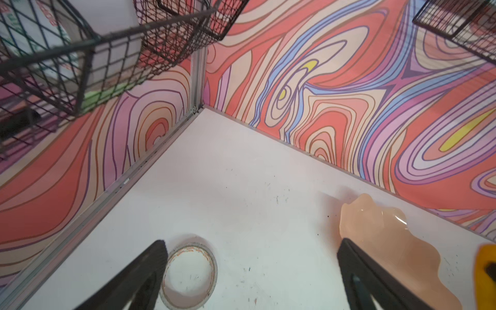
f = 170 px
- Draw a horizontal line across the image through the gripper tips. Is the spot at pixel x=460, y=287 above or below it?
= below
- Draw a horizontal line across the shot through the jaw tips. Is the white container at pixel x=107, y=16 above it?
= yes
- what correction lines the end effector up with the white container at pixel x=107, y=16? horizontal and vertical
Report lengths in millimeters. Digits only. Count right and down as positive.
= (-90, -111)
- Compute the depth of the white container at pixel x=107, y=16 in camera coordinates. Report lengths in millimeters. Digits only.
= 112
